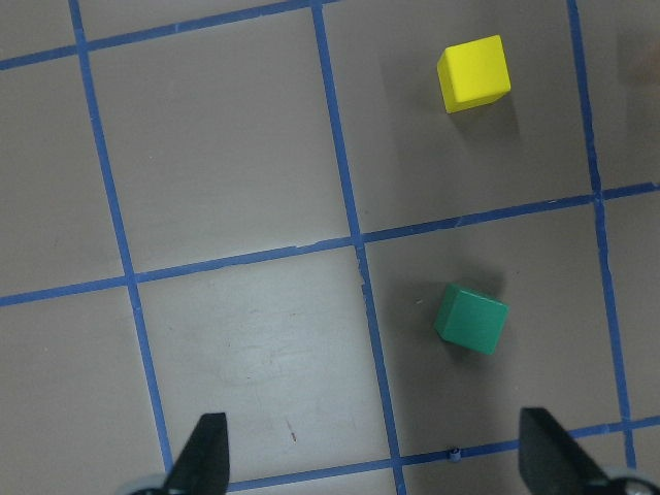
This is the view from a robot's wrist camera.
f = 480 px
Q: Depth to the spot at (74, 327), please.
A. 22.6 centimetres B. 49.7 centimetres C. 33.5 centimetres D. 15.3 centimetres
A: B.
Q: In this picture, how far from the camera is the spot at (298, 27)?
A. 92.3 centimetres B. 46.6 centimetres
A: B.
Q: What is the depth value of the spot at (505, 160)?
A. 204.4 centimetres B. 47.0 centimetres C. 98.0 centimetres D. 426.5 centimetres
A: B.
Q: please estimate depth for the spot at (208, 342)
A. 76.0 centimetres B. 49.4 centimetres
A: B.
